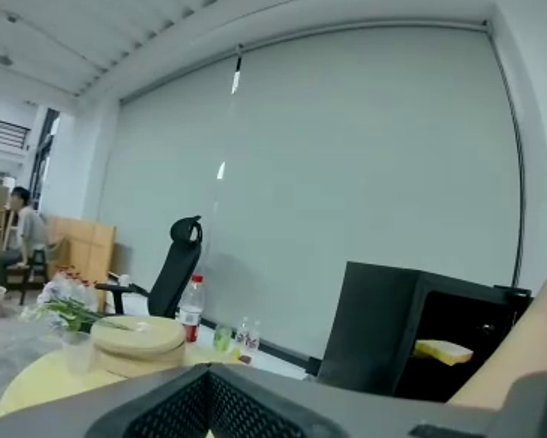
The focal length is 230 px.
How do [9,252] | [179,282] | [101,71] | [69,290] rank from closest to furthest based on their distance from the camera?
[69,290], [179,282], [9,252], [101,71]

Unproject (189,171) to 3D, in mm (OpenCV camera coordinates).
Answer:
(-626, -380, 1662)

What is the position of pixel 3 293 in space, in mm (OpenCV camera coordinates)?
(-2260, 571, 980)

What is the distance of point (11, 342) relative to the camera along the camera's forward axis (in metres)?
0.722

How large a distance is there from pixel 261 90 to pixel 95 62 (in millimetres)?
2163

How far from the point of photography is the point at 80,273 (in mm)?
1676

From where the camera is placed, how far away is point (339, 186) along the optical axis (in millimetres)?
1256

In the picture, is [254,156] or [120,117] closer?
[254,156]

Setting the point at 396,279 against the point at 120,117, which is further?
the point at 120,117

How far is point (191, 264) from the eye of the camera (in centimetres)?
97.0

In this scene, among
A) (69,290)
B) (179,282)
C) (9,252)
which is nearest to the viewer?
(69,290)

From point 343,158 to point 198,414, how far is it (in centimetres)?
133.1

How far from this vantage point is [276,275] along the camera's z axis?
1.293 meters

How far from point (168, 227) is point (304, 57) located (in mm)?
1580

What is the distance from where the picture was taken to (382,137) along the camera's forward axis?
3.974ft

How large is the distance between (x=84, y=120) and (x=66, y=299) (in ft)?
10.859

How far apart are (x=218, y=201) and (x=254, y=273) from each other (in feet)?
1.805

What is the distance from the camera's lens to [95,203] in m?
2.126

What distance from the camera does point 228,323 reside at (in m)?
1.336

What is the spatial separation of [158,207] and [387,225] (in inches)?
64.58

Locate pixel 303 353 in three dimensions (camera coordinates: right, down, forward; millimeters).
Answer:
(200, 728, 1156)

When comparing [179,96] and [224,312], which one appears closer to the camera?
[224,312]

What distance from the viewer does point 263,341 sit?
48.69 inches
